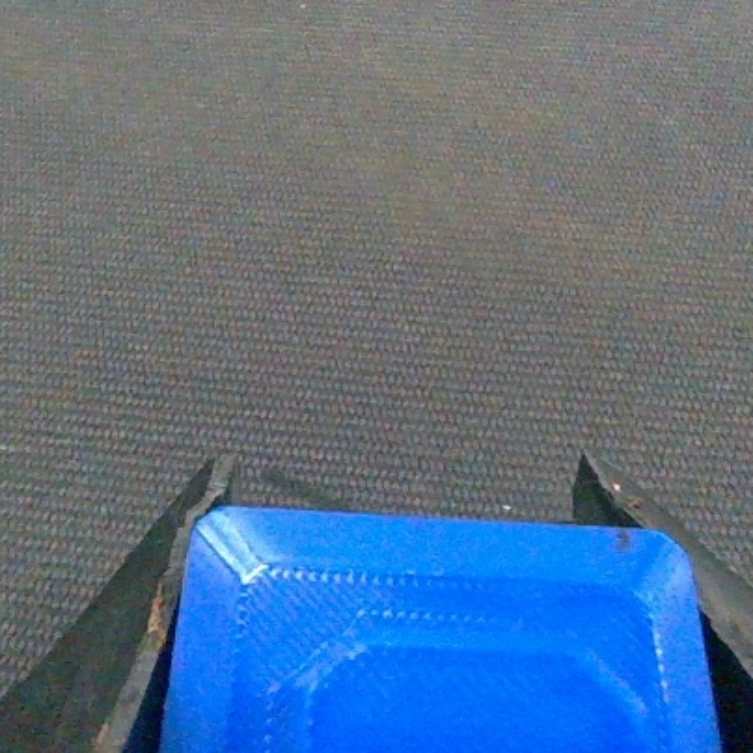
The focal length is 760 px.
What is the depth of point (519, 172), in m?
0.179
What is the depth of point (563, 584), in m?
0.065
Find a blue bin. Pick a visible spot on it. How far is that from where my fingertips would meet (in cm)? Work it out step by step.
Where the fingertips would meet: at (403, 494), depth: about 10.0 cm
Blue bin: at (351, 632), depth: about 6.3 cm
Ahead = object depth - fingertip depth = 6.3 - 10.0 = -3.7 cm
Right of the fingertips: about -0.8 cm
Down from the fingertips: about 0.3 cm
Total distance = sqrt(ahead^2 + right^2 + down^2) = sqrt((-3.7)^2 + (-0.8)^2 + 0.3^2) = 3.8 cm
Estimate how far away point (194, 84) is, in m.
0.197
